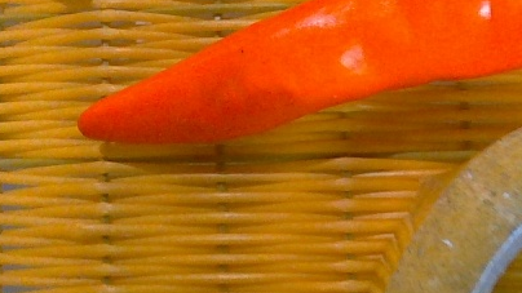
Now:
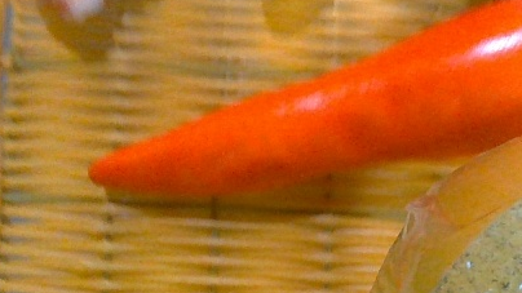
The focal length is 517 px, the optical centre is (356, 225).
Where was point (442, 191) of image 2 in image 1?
moved
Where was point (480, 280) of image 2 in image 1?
moved
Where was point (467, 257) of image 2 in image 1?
moved
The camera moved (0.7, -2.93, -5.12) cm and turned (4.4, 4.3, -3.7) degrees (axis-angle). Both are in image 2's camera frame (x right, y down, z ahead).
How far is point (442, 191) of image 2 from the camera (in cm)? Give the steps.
In image 1: it moved, so can't triangulate
Depth by eye ≈ 10.1 cm
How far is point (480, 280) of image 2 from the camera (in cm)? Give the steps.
In image 1: it moved, so can't triangulate
Depth by eye ≈ 6.5 cm
